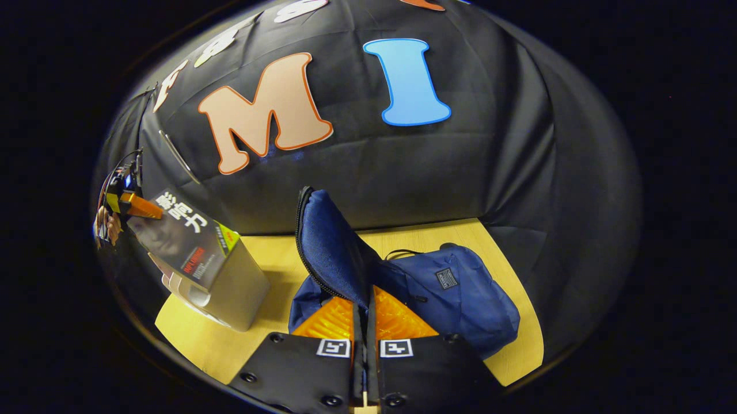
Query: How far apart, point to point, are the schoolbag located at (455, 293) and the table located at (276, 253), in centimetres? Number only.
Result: 53.6
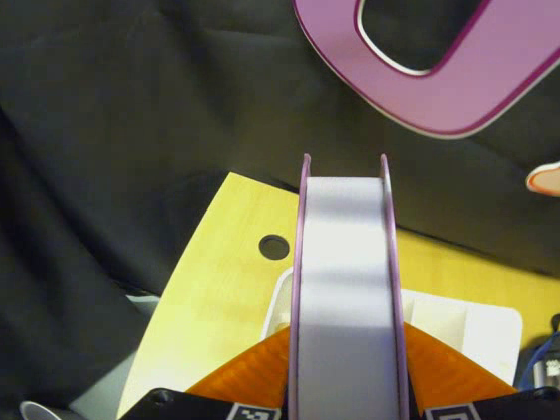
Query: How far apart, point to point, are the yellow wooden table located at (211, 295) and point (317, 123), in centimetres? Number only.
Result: 35.8
